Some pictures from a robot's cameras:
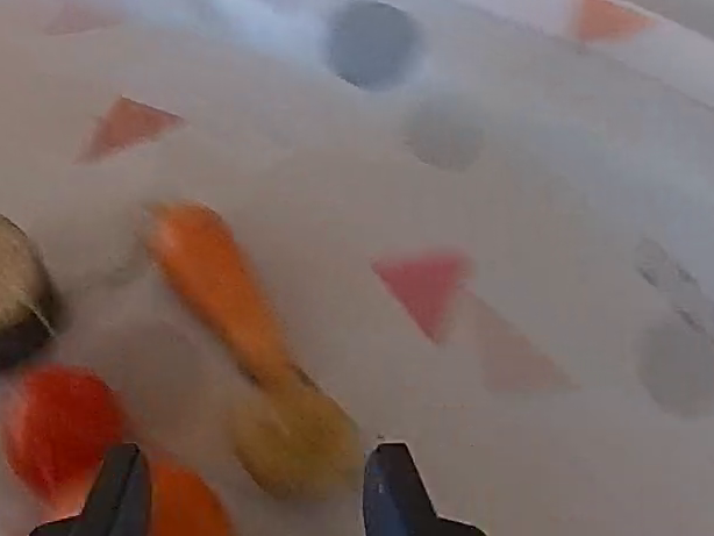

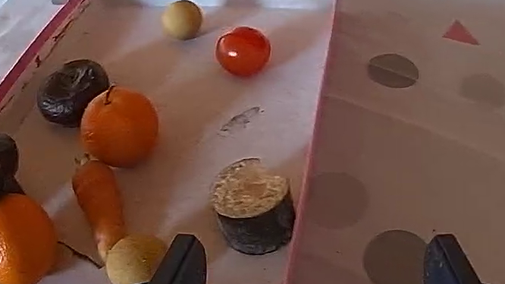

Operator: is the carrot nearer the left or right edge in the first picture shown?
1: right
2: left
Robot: 2
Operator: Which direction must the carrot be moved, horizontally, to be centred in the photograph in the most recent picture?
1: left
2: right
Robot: 2
